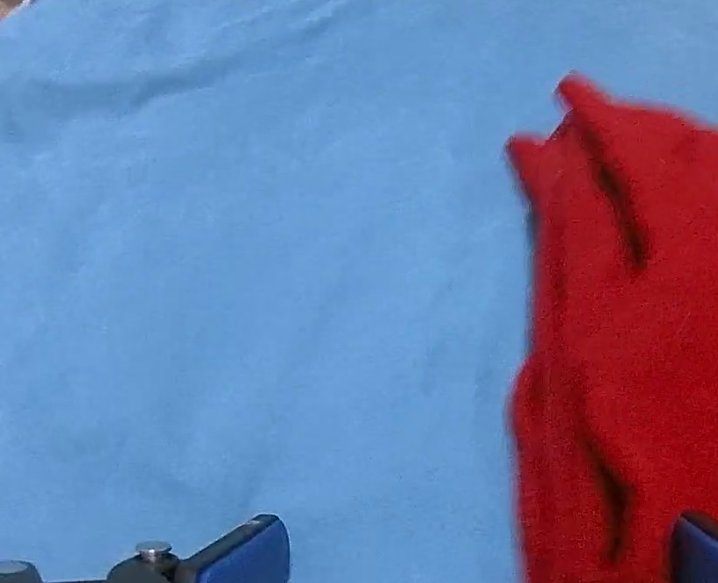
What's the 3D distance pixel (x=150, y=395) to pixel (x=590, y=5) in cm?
50.4 centimetres
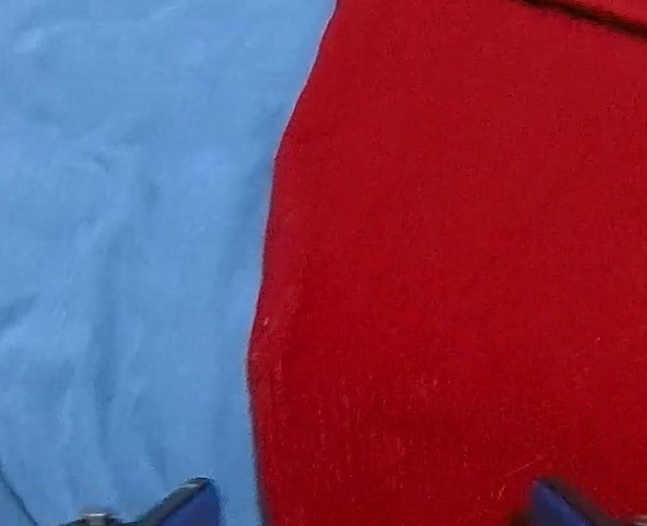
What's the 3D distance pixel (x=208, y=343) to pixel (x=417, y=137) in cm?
11.7 centimetres
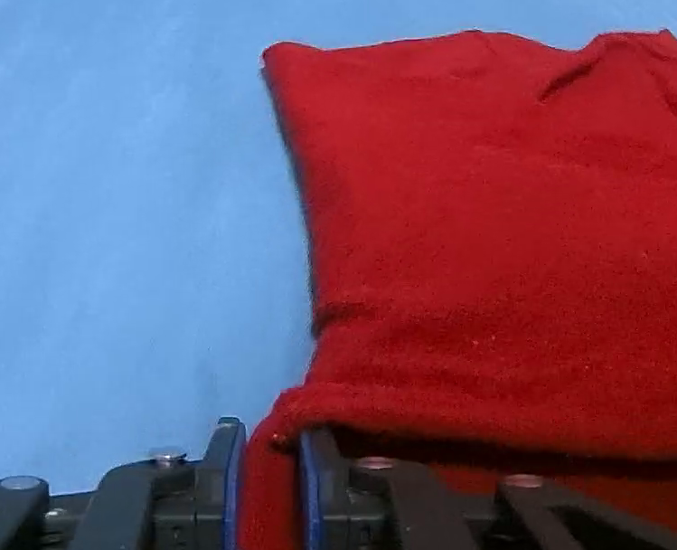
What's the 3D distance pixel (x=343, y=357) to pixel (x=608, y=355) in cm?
6.6 centimetres
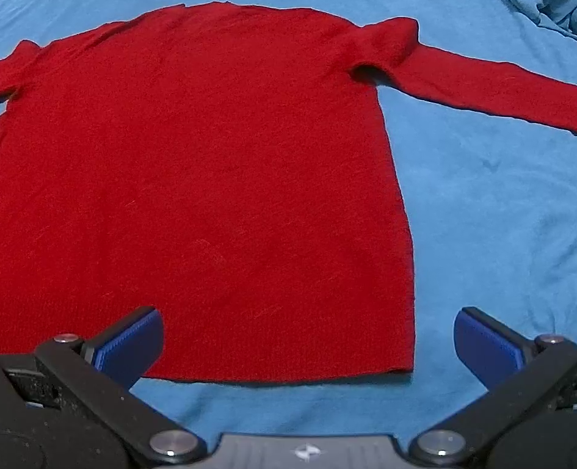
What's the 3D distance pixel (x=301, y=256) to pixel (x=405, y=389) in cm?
13.6 centimetres
